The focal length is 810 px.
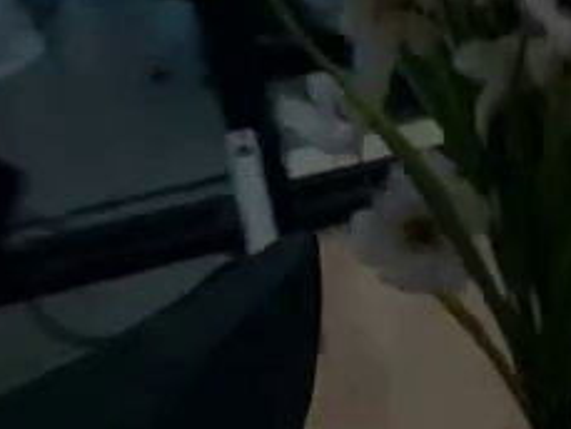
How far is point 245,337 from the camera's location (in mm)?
82

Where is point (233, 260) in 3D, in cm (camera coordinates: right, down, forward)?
(-4.1, 3.8, 72.5)

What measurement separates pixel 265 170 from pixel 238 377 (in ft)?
1.98

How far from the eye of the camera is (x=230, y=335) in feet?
0.26

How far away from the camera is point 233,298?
0.09 meters

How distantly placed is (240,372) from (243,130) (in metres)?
0.61

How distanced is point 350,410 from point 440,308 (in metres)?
0.11

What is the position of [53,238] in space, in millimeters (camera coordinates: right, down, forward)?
(-197, 18, 779)

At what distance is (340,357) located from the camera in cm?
57.0

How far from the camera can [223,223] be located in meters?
0.75

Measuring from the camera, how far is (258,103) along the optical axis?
681 millimetres

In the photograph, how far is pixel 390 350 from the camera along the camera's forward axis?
1.834 ft

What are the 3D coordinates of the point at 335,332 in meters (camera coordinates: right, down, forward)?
(0.038, 0.084, 0.593)

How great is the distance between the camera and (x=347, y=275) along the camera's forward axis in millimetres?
653

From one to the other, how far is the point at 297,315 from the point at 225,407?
20 millimetres

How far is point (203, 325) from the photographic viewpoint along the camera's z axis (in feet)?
0.27
